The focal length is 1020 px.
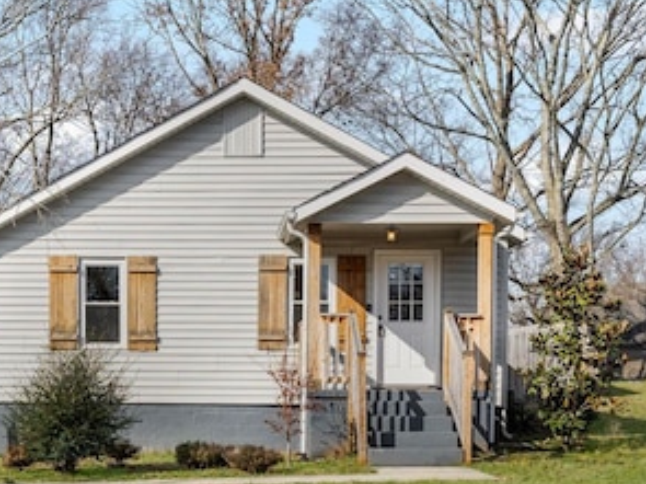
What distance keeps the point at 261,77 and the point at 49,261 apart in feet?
52.5

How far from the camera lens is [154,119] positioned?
33.8 meters

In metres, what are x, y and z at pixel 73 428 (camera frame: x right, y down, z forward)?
(-3.24, 2.42, 12.88)

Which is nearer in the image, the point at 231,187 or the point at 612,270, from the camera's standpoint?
the point at 231,187

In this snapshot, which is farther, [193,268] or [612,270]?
[612,270]

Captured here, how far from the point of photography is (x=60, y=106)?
11.0 metres

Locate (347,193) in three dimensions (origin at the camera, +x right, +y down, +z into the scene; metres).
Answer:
(0.30, -0.63, 13.67)

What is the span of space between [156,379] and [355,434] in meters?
3.51

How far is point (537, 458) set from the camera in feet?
44.2

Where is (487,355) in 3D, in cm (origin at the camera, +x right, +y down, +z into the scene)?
(219, 154, 1396)

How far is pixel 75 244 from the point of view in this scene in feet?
51.2

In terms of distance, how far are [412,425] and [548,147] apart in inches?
616

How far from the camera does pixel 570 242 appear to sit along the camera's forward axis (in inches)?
1156

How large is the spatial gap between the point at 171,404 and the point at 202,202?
318 centimetres

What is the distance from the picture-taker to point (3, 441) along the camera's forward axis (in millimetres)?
15364

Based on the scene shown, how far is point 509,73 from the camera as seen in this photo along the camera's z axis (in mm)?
28259

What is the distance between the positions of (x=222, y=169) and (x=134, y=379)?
11.6 feet

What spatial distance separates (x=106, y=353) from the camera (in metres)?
15.5

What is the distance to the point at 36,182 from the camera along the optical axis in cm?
3175

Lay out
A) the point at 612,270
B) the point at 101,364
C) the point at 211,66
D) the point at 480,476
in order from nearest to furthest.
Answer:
the point at 480,476, the point at 101,364, the point at 211,66, the point at 612,270

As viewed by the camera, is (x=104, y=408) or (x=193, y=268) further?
(x=193, y=268)

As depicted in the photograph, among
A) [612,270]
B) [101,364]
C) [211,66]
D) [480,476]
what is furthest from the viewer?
[612,270]

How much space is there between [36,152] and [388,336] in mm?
18752
